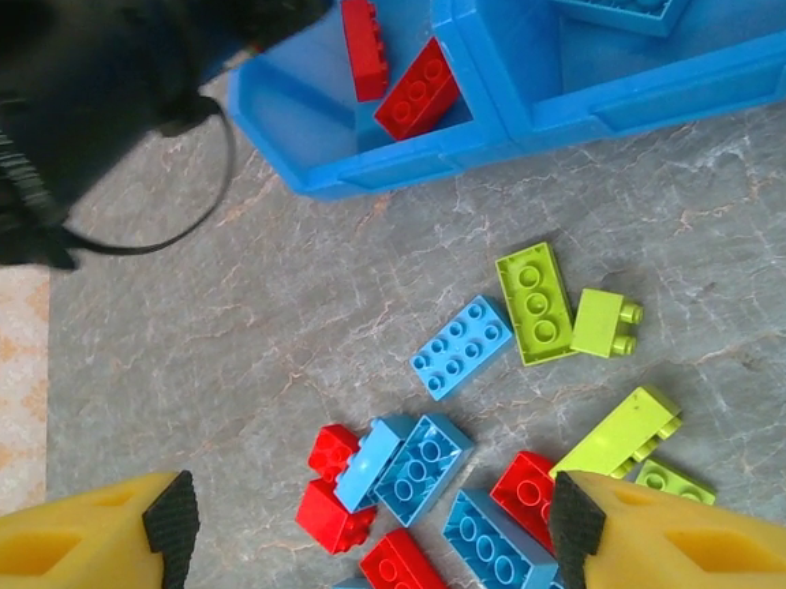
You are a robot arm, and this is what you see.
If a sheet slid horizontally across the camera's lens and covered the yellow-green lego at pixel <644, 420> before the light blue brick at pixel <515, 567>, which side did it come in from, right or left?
Right
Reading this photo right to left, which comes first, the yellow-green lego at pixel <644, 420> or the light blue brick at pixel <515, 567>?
The yellow-green lego
